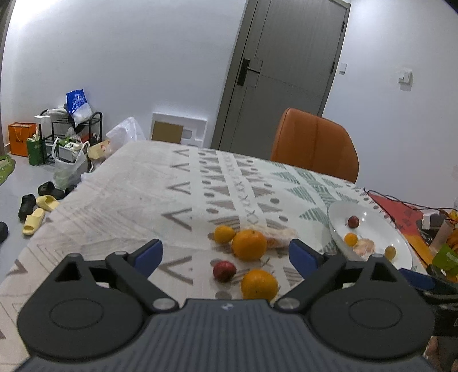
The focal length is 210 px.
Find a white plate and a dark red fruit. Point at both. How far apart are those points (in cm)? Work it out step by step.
White plate: pixel (372, 227), depth ≈ 37.3 cm
Dark red fruit: pixel (225, 270), depth ≈ 21.5 cm
Gap across the image ≈ 31.4 cm
Depth gap = 37.3 - 21.5 = 15.8 cm
Straight-line distance = √(gap across the image² + depth gap²) = √(31.4² + 15.8²) = 35.2 cm
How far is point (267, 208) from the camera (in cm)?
36.9
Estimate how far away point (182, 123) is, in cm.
163.5
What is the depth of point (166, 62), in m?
1.391
